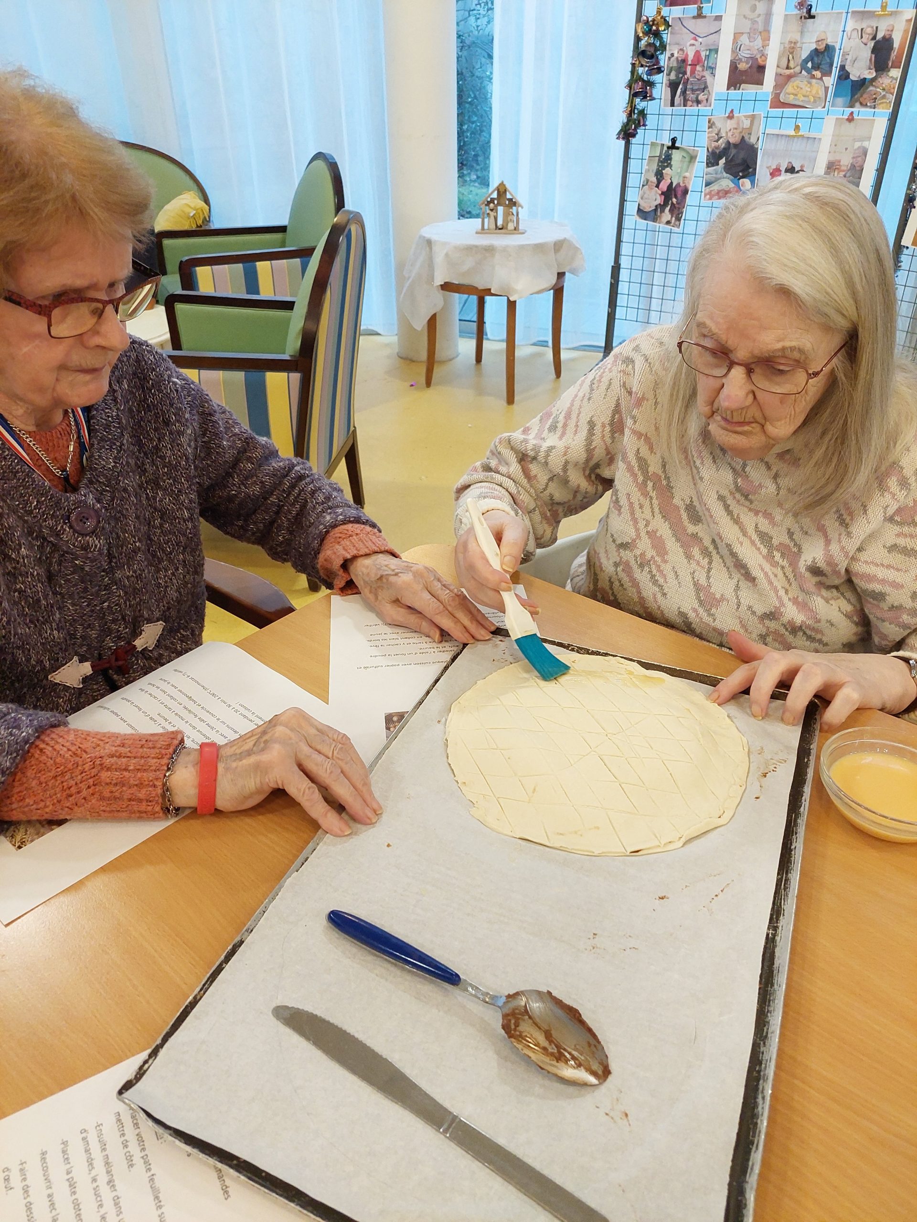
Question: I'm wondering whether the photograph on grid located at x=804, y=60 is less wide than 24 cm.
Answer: Yes

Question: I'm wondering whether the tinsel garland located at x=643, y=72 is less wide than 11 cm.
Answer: Yes

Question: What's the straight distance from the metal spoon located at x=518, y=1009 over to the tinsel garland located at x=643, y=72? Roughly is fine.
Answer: Around 235 cm.

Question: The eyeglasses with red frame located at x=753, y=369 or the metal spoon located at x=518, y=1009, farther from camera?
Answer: The more distant is the eyeglasses with red frame.

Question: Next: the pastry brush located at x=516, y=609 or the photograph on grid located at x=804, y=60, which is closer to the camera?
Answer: The pastry brush is closer to the camera.

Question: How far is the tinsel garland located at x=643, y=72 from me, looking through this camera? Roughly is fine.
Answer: Roughly 240 cm from the viewpoint.

